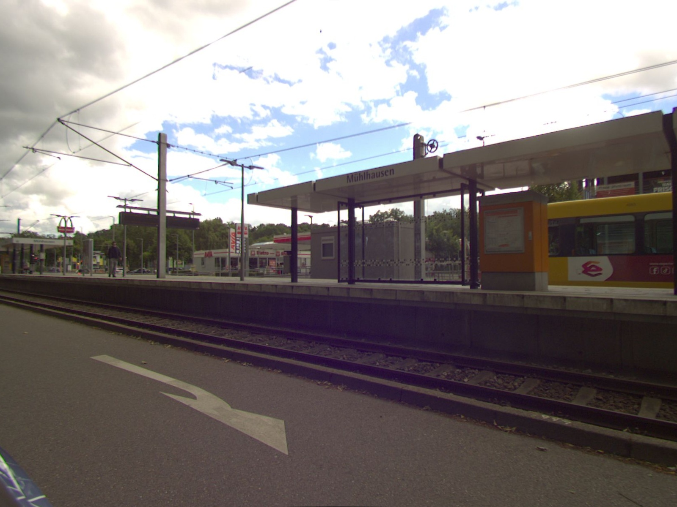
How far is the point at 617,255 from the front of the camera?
12.1 m

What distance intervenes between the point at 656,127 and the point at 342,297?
6084 millimetres

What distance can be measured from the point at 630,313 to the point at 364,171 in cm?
577

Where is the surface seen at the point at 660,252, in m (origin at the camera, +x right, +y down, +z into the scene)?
(8.70, -0.03, 11.44)

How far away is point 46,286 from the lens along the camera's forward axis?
26468mm

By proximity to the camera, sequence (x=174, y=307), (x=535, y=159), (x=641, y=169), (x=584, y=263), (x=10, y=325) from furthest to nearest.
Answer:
1. (x=174, y=307)
2. (x=584, y=263)
3. (x=10, y=325)
4. (x=641, y=169)
5. (x=535, y=159)

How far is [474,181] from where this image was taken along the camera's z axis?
9.39 m

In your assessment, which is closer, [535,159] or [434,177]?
[535,159]

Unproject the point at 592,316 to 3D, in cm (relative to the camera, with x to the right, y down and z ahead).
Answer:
(367, 88, 612)

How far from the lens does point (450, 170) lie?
332 inches

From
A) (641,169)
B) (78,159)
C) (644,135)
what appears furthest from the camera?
(78,159)

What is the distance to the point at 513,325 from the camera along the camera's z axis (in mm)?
7408

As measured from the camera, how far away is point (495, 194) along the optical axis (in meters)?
8.61

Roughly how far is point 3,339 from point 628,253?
50.9 ft

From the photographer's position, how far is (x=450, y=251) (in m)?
40.9

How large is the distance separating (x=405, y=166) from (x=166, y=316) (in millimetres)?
8540

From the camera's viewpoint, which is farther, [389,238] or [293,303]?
[389,238]

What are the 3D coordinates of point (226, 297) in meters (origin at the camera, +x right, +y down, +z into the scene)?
(-3.51, 1.33, 13.18)

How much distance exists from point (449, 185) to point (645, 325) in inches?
196

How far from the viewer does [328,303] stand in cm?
1031

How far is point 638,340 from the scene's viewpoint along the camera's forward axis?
626 cm

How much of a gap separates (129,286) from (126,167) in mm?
5674

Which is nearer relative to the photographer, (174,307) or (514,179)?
(514,179)
